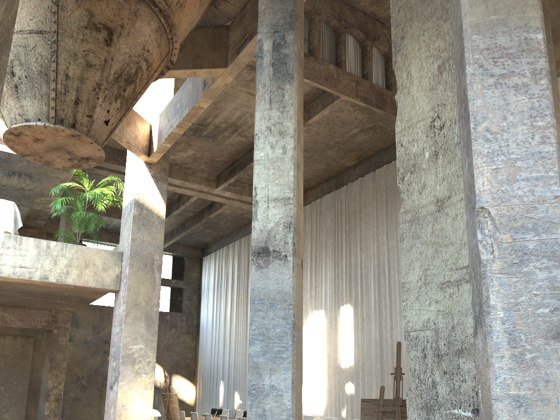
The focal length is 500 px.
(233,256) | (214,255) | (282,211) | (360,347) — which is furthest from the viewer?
(214,255)

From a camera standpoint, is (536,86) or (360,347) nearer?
(536,86)

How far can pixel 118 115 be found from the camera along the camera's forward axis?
4710 millimetres

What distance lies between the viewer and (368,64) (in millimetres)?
13794

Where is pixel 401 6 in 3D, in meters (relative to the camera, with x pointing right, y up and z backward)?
(0.90, 1.49, -3.97)

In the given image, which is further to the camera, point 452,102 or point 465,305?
point 452,102

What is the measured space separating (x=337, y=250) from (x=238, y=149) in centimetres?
478

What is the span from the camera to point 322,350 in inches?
669

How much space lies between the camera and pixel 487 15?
2.31 meters

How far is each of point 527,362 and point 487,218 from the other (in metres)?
0.57

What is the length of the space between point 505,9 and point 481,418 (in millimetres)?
1747

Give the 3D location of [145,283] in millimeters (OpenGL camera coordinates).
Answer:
(-2365, -1295, -8750)

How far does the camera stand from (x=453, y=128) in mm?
3258

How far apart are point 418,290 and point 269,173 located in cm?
136

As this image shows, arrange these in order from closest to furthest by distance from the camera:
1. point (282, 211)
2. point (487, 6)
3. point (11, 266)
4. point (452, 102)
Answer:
1. point (487, 6)
2. point (452, 102)
3. point (282, 211)
4. point (11, 266)

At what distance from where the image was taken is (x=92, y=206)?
70.7 feet

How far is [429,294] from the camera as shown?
310cm

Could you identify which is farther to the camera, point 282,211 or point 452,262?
point 282,211

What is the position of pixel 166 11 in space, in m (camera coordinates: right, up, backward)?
(-1.01, 1.74, -4.73)

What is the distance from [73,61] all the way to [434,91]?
283 centimetres

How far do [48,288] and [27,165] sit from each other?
9.34ft

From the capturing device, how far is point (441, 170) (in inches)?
128

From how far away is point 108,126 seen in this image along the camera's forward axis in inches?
182
